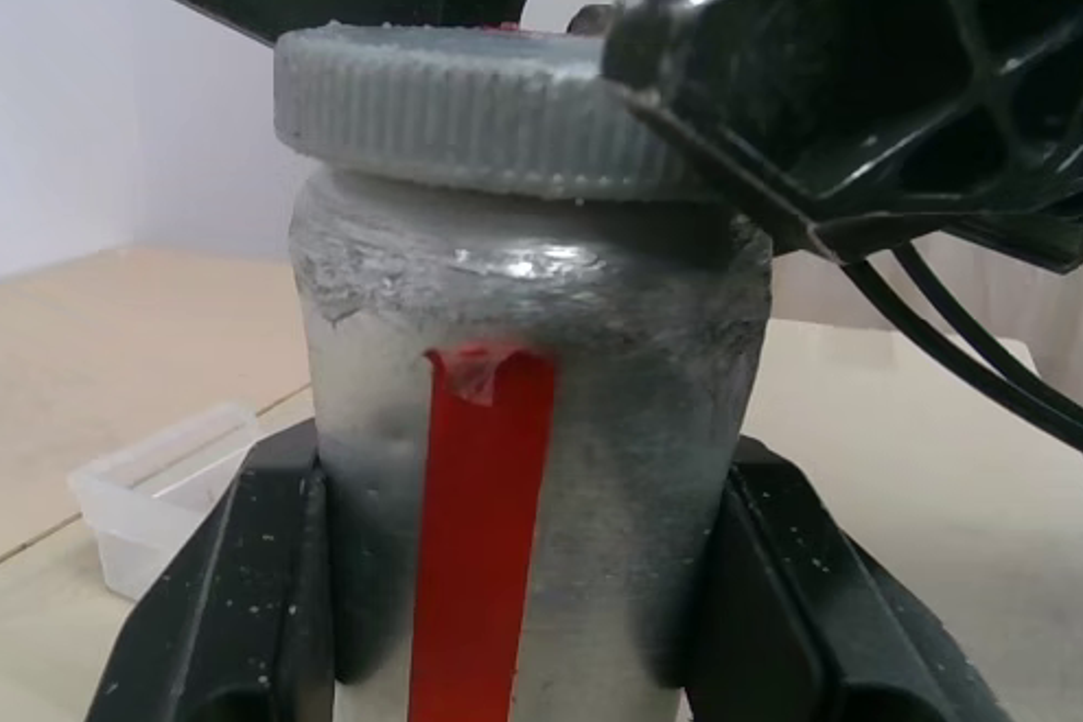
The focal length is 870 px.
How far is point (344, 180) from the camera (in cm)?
6.7
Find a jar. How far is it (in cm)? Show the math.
Position in the image: (510, 585)
Opposite edges: (327, 470), (731, 447)
Size in the image = √((731 − 327)² + (470 − 447)²) = 405 px
Real size ≈ 3.4 cm
Distance from the camera = focal length × real size / size in the image = 870 × 3.4 / 405 = 7.3 cm
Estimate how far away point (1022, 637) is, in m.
0.271
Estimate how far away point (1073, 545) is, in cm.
32.1
